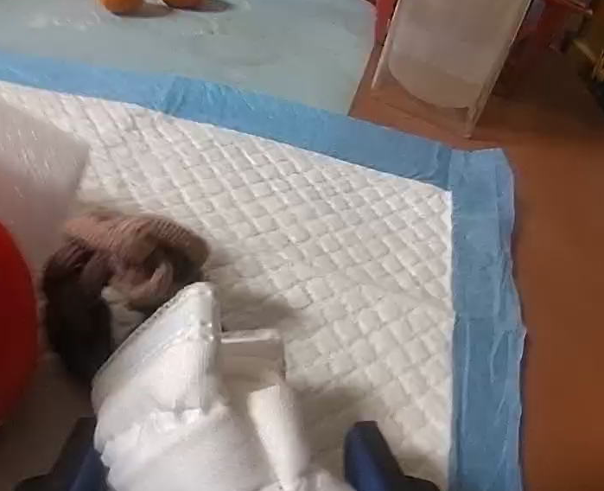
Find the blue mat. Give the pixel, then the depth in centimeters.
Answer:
(276, 46), 34.0 centimeters

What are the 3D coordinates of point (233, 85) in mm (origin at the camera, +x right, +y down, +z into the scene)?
(-36, -89, 283)

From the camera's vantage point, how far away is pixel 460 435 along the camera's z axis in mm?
155

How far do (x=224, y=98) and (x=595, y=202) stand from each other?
0.233 meters

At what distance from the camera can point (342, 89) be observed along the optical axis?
0.312 metres

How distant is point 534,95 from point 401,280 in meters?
0.305

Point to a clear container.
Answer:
(456,1)

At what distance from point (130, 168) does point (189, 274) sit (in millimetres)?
91

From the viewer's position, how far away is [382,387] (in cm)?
16.3

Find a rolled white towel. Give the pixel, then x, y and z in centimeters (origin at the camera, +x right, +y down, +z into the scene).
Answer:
(206, 399), at (-1.6, 2.7, 9.0)

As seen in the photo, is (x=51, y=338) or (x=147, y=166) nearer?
(x=51, y=338)

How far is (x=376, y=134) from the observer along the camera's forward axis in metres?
0.257

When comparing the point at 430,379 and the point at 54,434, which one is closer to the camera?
the point at 54,434

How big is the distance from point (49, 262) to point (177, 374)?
61 millimetres

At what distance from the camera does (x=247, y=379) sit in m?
0.101

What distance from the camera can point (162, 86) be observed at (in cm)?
25.9

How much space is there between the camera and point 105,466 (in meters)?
0.094

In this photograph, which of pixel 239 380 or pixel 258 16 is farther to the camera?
pixel 258 16

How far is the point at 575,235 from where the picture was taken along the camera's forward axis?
0.864 feet

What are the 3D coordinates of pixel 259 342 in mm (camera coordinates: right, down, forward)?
(-9, 20, 108)
